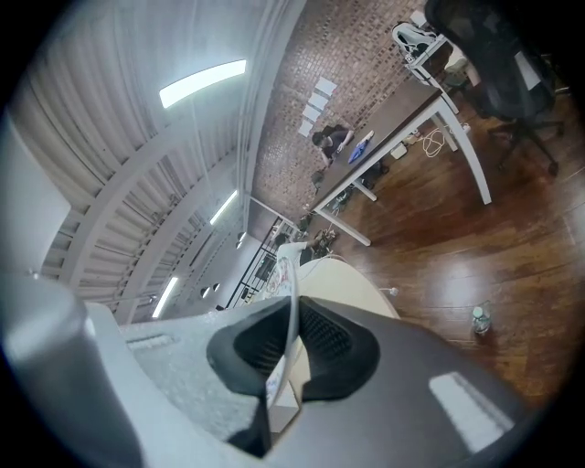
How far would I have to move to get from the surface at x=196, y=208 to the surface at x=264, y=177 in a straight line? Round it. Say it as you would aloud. two hundred twelve centimetres
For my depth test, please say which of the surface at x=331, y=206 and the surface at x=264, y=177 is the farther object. the surface at x=264, y=177
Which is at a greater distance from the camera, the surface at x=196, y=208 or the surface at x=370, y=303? the surface at x=196, y=208
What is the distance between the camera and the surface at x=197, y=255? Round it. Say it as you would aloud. three hundred eighty-six centimetres
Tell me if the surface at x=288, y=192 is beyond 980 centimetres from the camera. no
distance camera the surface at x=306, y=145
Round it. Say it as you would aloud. two hundred fifty-eight centimetres
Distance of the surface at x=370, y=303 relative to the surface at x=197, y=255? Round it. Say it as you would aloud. four hundred ninety-four centimetres
